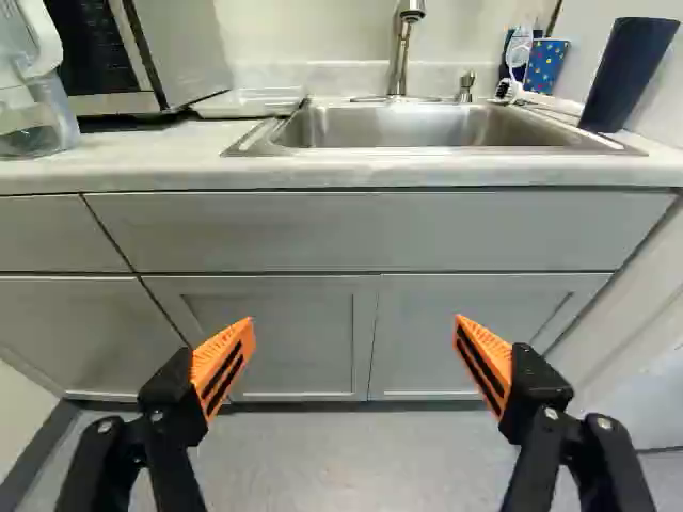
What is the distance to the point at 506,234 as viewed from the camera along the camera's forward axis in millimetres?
418

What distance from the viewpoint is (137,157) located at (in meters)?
0.37

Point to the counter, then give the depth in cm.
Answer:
[353,170], 35.2 cm

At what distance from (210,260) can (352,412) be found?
70.0cm

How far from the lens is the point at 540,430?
97 millimetres

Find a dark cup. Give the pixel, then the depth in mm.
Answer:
(629,74), 395 mm

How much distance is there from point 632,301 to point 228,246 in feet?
2.42

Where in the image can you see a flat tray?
[251, 104]

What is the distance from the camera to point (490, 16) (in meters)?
0.69

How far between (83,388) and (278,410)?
603 mm

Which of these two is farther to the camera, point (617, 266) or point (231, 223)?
point (617, 266)

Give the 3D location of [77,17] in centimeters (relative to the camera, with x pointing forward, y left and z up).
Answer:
(37.4, 43.9, 39.9)

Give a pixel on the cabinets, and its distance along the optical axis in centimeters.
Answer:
[267, 229], 40.6 centimeters

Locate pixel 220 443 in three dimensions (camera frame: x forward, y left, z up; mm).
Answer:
(785, 408, -553)

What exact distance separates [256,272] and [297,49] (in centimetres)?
70.1

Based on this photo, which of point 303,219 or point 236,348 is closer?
point 236,348

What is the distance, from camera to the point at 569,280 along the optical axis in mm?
489

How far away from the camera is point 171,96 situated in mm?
489

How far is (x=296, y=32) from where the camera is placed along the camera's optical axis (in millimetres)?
711

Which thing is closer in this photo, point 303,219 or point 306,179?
point 306,179

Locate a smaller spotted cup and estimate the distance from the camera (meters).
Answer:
[544,65], 0.622 meters

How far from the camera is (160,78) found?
45.7 centimetres
